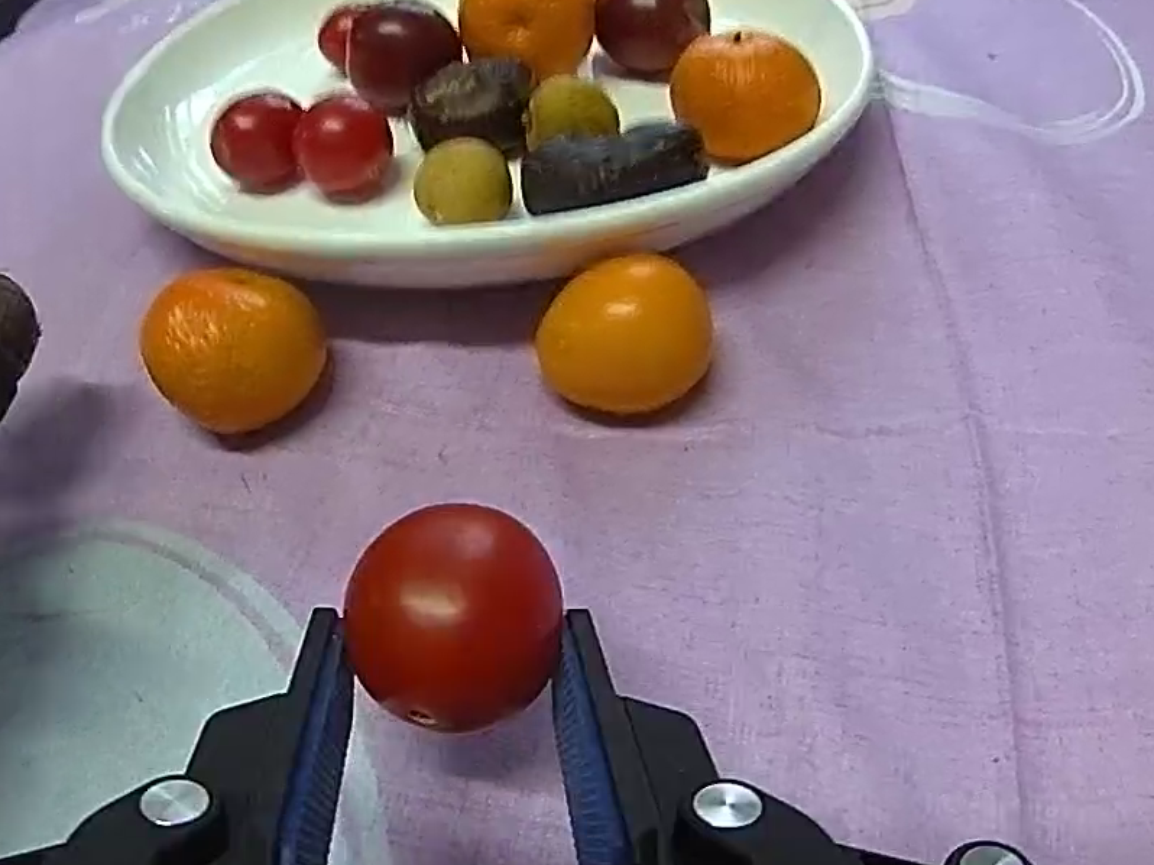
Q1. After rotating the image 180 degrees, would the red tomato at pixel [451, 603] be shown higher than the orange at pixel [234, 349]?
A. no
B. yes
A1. B

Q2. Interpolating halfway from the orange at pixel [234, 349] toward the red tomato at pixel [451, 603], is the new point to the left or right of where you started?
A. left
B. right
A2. B

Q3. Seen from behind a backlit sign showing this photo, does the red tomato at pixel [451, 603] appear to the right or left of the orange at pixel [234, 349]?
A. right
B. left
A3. B

